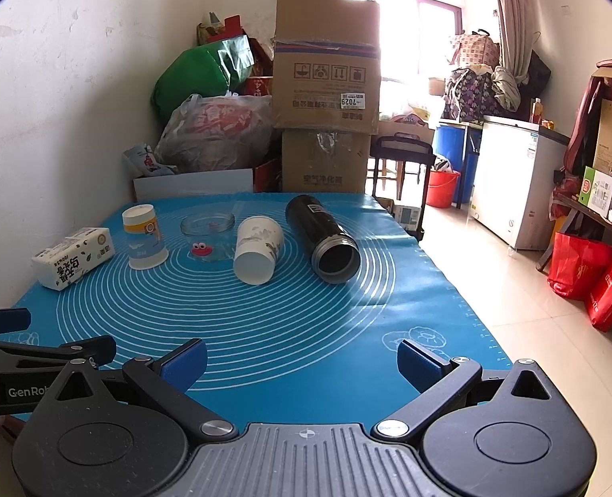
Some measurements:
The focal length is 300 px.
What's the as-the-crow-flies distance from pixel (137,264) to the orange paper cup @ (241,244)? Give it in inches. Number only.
not in frame
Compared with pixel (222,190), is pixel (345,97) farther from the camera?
no
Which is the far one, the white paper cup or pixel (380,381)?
white paper cup
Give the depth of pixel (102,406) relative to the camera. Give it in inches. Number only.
2.1
